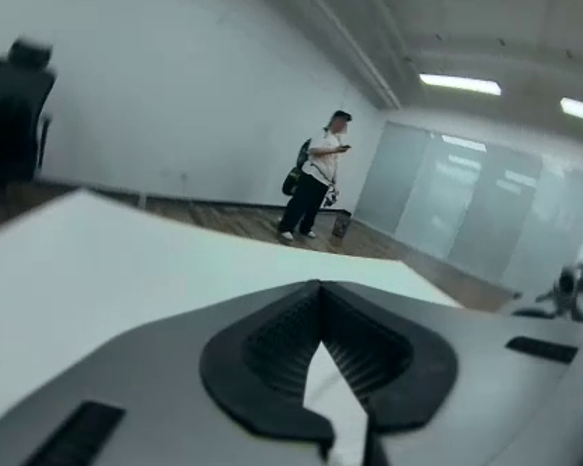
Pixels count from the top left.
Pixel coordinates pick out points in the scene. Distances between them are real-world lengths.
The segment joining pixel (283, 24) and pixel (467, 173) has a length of 13.7 feet.
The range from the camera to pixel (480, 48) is 5.4 feet.
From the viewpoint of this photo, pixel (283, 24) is 6.2 feet away.
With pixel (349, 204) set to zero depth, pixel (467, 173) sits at -5.9 feet.
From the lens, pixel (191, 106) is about 6.4 feet away.
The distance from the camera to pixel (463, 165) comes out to 10.3 feet.
